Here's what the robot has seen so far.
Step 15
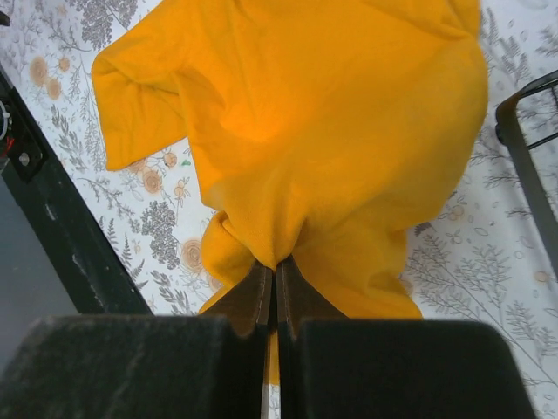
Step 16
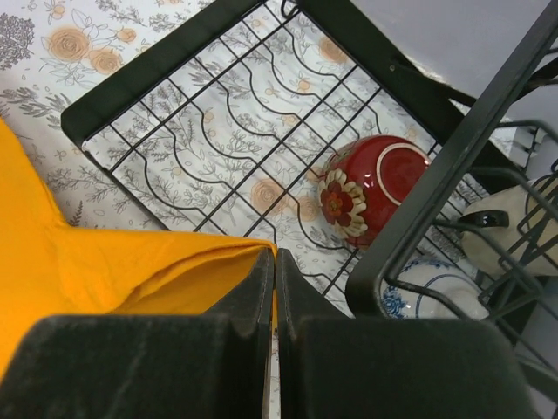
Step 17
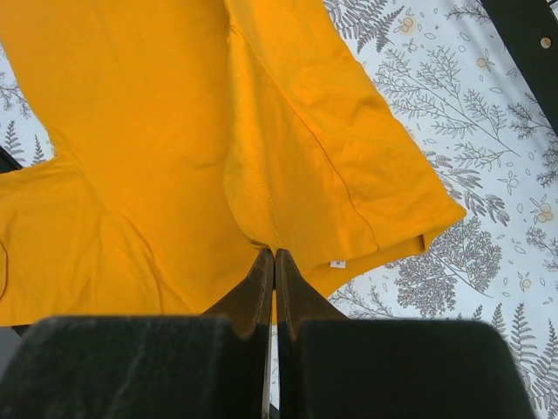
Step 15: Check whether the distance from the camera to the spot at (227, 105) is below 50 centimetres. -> yes
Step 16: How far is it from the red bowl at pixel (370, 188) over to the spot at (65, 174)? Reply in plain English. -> About 28.4 centimetres apart.
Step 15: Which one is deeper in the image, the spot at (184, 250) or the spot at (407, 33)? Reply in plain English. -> the spot at (184, 250)
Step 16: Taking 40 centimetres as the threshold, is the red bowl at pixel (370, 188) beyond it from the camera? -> no
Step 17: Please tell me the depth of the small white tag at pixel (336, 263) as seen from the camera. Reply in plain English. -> 31.5 centimetres.
